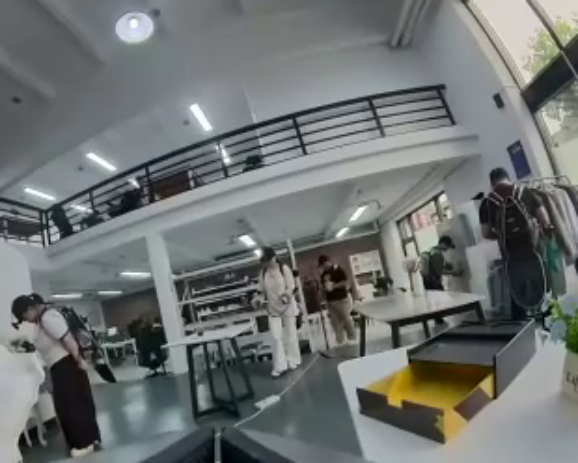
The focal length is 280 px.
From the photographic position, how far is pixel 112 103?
479.6 cm

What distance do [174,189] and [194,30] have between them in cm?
314.5

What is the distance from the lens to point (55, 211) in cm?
451.3

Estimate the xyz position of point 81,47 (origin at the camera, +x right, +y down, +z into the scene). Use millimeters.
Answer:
(-3557, -3682, 4094)

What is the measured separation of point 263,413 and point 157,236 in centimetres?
305.7

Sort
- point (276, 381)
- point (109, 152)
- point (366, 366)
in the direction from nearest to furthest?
1. point (366, 366)
2. point (276, 381)
3. point (109, 152)

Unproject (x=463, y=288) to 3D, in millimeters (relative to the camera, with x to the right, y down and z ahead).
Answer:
(2979, 836, 4572)

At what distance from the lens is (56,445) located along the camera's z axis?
1458mm

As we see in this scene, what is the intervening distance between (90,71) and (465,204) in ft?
24.011

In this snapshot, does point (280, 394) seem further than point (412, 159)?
No

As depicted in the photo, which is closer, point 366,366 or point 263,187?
point 366,366

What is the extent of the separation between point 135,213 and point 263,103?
113.95 inches

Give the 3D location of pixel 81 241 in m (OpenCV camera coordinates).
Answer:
(-3.506, 0.039, 4.024)

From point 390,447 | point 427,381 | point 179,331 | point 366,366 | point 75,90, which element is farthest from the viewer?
point 75,90

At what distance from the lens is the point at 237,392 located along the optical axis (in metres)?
2.591

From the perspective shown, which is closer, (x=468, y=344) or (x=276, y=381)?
(x=468, y=344)

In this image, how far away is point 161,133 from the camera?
21.754ft

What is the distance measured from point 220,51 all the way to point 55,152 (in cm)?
396.7

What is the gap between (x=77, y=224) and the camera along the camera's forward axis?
4577mm

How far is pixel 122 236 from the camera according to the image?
13.220ft

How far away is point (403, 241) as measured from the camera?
24.634 ft

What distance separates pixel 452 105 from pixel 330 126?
2.069 m

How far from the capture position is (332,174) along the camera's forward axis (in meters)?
4.165
